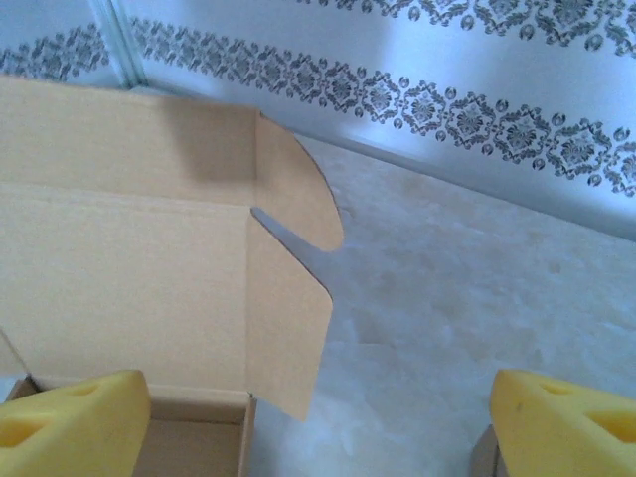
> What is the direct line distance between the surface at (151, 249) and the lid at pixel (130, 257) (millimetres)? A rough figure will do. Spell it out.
thirteen millimetres
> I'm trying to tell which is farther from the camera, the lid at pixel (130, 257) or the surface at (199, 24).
the surface at (199, 24)
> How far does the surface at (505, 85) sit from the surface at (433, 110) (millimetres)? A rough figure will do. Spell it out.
eighty-six millimetres
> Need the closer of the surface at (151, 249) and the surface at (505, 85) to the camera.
the surface at (151, 249)
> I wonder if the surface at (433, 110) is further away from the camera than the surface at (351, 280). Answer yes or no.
yes
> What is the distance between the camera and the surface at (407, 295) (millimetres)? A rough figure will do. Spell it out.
three hundred seventy-six millimetres
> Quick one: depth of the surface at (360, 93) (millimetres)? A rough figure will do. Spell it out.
five hundred twenty-nine millimetres
